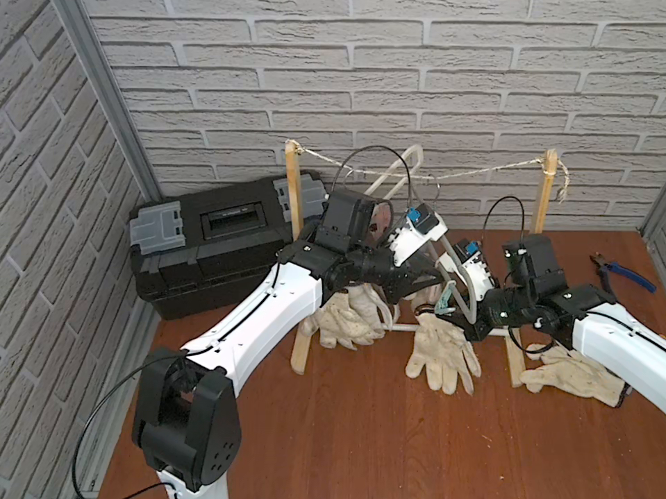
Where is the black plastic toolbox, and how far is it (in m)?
(203, 255), 0.950 m
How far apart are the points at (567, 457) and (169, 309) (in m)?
0.794
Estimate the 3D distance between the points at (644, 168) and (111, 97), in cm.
113.2
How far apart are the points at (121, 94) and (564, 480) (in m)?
1.100
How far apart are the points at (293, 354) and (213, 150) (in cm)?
48.9
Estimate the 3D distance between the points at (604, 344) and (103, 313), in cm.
91.1
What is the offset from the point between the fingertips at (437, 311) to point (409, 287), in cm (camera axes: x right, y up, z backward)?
-5.1, 4.2, 8.5
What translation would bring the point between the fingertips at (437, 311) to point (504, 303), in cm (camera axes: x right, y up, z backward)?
8.6, 2.0, 11.2
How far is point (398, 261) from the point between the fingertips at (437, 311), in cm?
15.2
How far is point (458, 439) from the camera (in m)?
0.901
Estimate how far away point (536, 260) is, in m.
0.669
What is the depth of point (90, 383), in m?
0.950
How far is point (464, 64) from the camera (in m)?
0.955
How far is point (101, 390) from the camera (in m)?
0.992
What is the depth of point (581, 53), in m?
0.933
